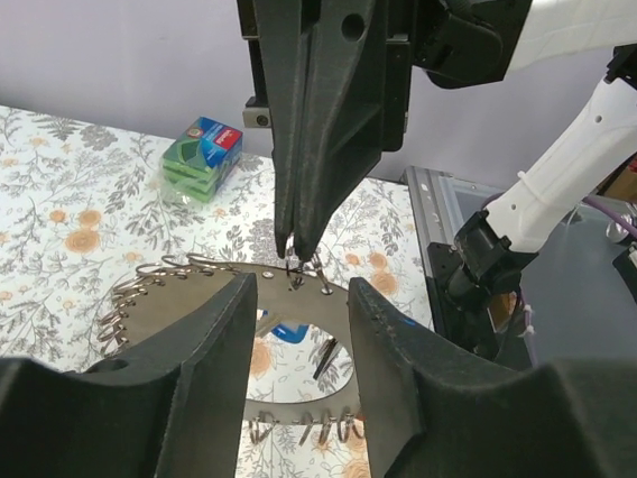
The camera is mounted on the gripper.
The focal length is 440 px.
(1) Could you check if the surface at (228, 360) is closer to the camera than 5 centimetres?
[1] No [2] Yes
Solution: [1] No
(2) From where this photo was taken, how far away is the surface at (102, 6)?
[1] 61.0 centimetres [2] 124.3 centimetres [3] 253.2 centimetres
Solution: [1] 61.0 centimetres
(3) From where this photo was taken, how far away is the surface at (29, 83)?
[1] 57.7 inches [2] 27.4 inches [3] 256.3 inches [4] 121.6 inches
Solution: [2] 27.4 inches
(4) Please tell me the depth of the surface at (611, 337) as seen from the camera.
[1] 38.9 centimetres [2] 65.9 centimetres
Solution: [2] 65.9 centimetres
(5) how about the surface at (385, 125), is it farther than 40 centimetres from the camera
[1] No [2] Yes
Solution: [1] No
